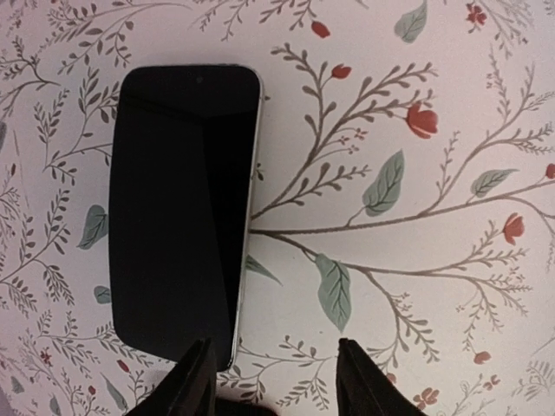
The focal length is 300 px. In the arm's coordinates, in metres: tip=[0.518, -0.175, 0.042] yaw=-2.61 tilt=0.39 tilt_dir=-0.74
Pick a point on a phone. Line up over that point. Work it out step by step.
Phone: at (186, 129)
Spot straight below the gripper: (286, 309)
Offset right in the picture ≈ -0.042 m
Offset up in the picture ≈ 0.081 m
Picture right, in the arm's axes = (cos(yaw), sin(yaw)) = (cos(-2.61), sin(-2.61)) = (-0.862, -0.507)
Picture up, in the arm's axes = (-sin(yaw), cos(yaw)) = (0.507, -0.862)
Move = offset right · picture right + offset up · picture up = -0.042 · (-0.862, -0.507) + 0.081 · (0.507, -0.862) = (0.077, -0.049) m
New position = tip + move = (0.518, -0.175) + (0.077, -0.049) = (0.595, -0.224) m
Length of the move = √(0.077² + (-0.049)²) = 0.091 m
Lined up before moving (within 0.02 m)? 0.091 ≥ 0.02, so no
